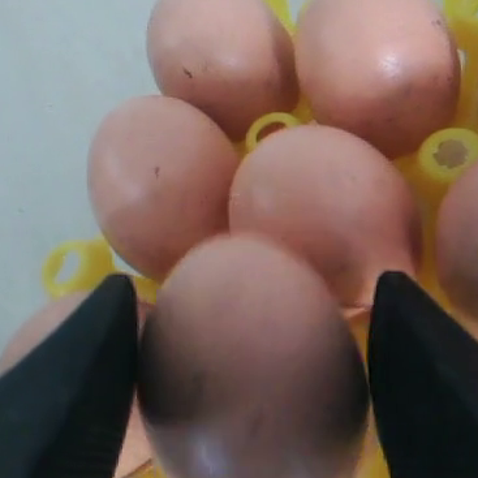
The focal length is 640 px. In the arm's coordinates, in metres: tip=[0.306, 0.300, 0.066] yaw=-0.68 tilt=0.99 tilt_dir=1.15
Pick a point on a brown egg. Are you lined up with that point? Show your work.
Brown egg: at (254, 364)
Spot straight below the gripper: (255, 318)
Offset right in the image ≈ 0.005 m
Offset up in the image ≈ -0.013 m
Image right, in the arm's axes = (cos(yaw), sin(yaw)) = (cos(-0.68), sin(-0.68)) = (0.778, -0.629)
Image up, in the arm's axes = (-sin(yaw), cos(yaw)) = (0.629, 0.778)
Move = offset right * image right + offset up * image up = 0.005 * (0.778, -0.629) + (-0.013) * (0.629, 0.778) = (-0.004, -0.013) m
Goal = tip + move = (0.306, 0.300) + (-0.004, -0.013) = (0.302, 0.287) m
Length of the move = sqrt((-0.004)^2 + (-0.013)^2) = 0.014 m
Lined up (within 0.02 m)? 0.014 < 0.02, so yes
